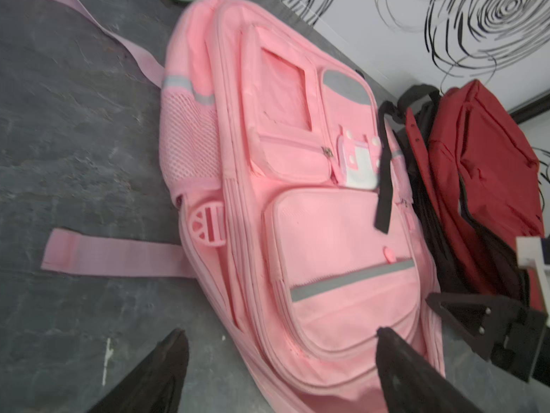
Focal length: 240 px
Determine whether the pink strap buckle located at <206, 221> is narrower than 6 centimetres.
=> Yes.
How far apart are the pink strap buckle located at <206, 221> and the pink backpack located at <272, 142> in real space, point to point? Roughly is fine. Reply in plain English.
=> Around 9 centimetres, point to point.
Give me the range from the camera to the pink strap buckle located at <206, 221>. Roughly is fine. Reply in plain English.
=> Depth: 18 centimetres.
